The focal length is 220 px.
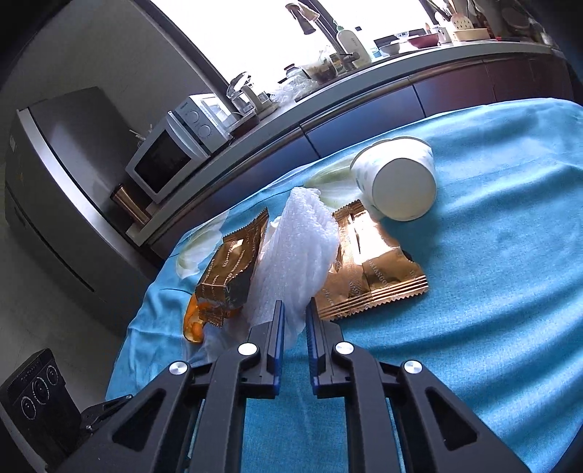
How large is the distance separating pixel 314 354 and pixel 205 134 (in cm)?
82.8

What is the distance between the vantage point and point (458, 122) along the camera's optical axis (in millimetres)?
178

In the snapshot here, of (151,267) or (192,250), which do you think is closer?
(192,250)

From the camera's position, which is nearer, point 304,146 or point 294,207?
point 294,207

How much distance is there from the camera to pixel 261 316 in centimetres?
14.8

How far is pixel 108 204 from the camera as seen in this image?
2.195 feet

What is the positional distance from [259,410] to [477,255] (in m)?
0.176

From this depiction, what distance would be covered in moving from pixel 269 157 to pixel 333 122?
194mm

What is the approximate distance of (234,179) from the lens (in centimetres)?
60.1

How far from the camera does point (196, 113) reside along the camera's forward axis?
24.68 inches

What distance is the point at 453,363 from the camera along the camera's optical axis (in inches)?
3.20

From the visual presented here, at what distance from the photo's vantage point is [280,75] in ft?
2.771

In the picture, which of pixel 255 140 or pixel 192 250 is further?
pixel 255 140

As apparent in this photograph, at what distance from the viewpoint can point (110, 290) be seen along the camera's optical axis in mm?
819

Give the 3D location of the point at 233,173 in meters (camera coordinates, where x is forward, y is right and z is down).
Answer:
(0.587, -0.167, -0.224)

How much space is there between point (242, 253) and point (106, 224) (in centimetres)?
83.5

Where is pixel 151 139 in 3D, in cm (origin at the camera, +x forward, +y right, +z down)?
(64.8, -54.3, -43.3)
